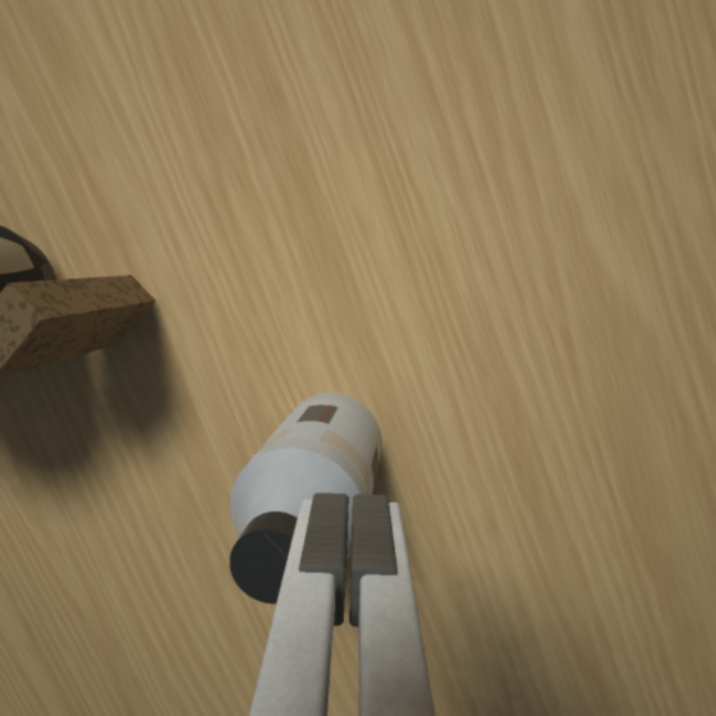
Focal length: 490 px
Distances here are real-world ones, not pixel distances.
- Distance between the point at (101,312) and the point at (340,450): 14.1cm
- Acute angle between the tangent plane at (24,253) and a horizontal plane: 74°
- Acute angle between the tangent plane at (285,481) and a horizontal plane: 55°
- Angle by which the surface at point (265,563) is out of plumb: 90°
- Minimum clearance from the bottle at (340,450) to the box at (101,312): 10.5cm
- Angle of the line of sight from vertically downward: 14°
